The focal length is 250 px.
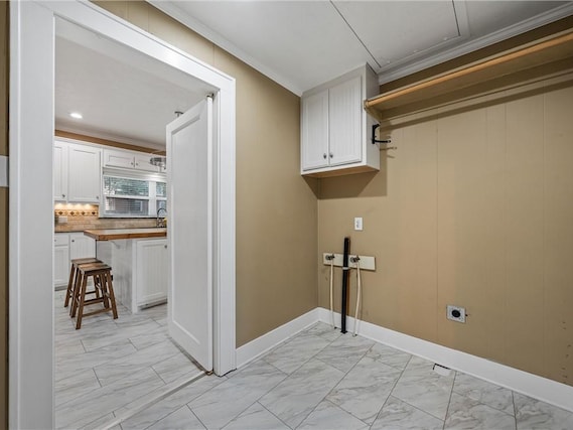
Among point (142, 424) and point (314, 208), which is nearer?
point (142, 424)

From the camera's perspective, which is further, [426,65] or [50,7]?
[426,65]

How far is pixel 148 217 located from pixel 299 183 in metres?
4.04

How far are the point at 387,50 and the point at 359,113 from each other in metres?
0.48

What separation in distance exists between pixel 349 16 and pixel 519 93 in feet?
4.03

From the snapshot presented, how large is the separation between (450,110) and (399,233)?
104cm

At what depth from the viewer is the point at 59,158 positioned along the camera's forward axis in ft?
13.1

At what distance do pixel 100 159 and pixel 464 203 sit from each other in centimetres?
525

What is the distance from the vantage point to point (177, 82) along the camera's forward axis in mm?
1744

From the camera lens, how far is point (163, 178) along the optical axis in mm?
5417

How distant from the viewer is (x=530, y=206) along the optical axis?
161 centimetres

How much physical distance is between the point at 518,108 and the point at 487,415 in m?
1.92

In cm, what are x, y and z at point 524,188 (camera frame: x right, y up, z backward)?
(157, 17, -163)

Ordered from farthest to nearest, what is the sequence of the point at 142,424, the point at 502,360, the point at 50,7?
1. the point at 502,360
2. the point at 142,424
3. the point at 50,7

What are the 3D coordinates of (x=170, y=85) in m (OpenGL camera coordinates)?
(-1.24, 1.39, -2.75)

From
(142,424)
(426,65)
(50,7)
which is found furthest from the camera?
(426,65)

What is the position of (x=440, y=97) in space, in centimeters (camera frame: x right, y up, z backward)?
(122, 93, -197)

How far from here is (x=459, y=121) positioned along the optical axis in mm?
1888

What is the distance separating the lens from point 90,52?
7.32ft

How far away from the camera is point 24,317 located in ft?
3.57

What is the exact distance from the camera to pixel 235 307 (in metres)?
1.95

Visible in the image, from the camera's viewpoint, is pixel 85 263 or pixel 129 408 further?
pixel 85 263

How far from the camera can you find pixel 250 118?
208 cm
